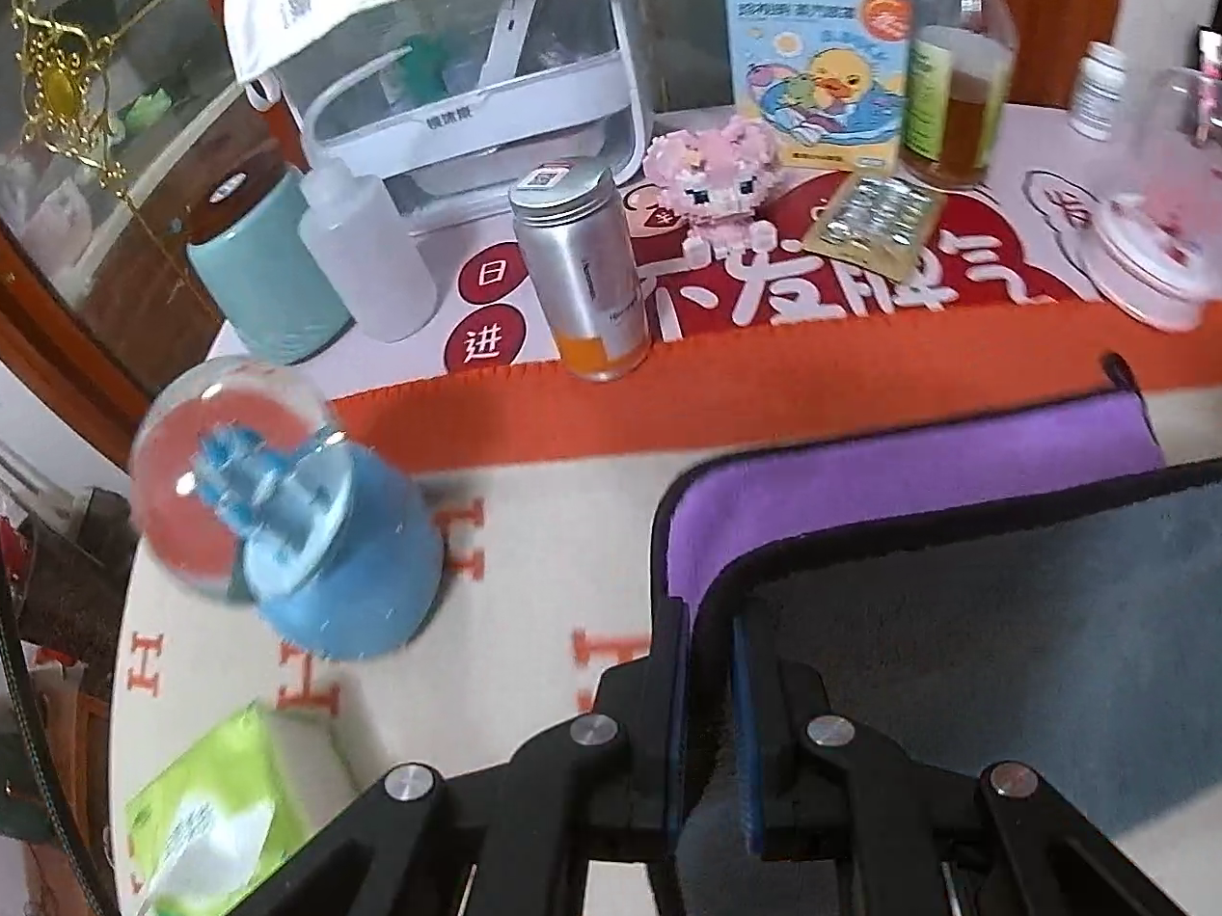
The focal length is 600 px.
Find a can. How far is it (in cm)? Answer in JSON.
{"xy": [569, 224], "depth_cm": 23.7}
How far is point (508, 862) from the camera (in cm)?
5.2
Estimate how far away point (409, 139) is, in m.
0.323
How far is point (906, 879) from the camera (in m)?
0.049
